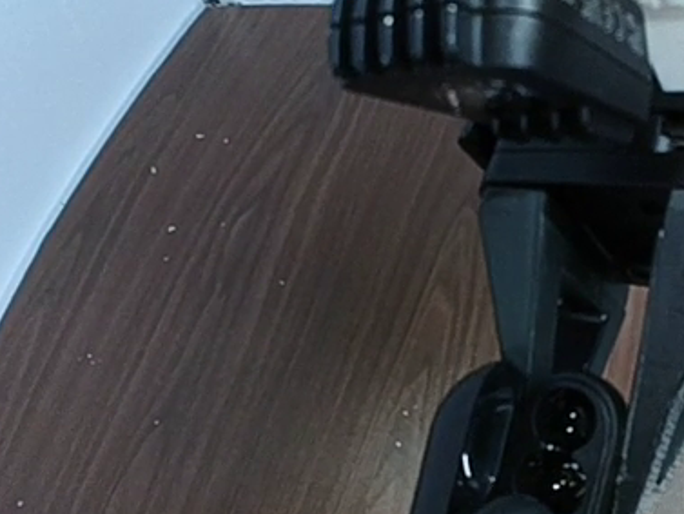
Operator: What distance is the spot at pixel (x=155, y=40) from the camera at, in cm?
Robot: about 72.9 cm
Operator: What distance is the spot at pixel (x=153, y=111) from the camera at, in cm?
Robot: about 65.8 cm
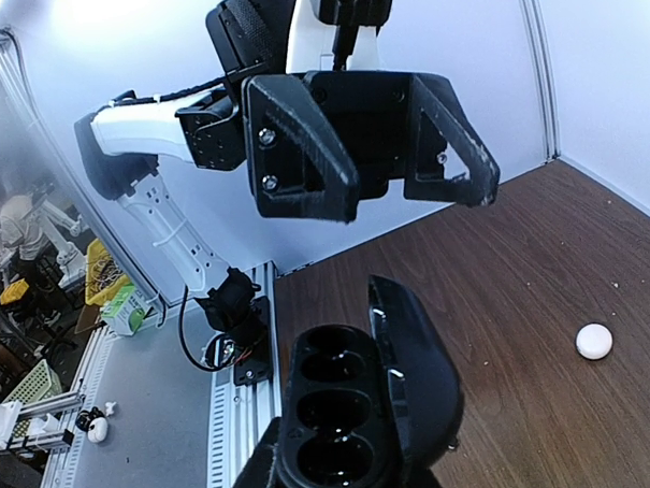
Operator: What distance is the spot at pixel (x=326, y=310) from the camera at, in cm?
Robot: about 62.6 cm
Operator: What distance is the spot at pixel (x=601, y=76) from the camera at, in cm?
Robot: about 48.4 cm
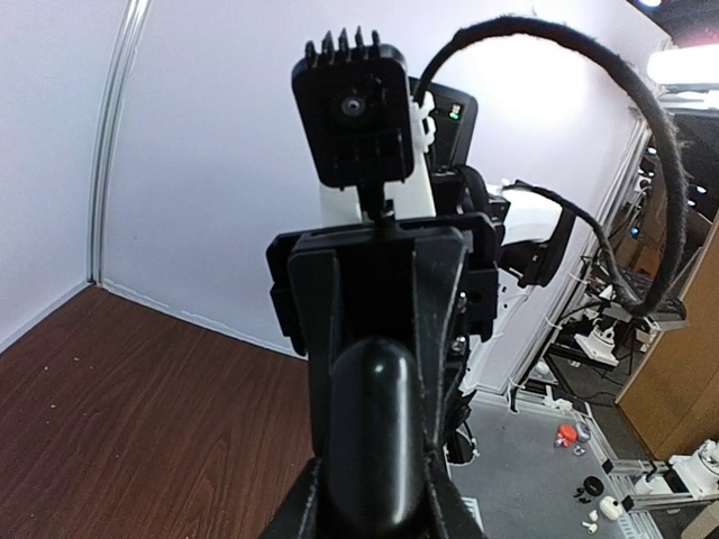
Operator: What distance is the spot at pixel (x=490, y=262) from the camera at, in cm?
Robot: about 16.7 cm
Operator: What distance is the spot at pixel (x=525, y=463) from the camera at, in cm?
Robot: about 64.1 cm
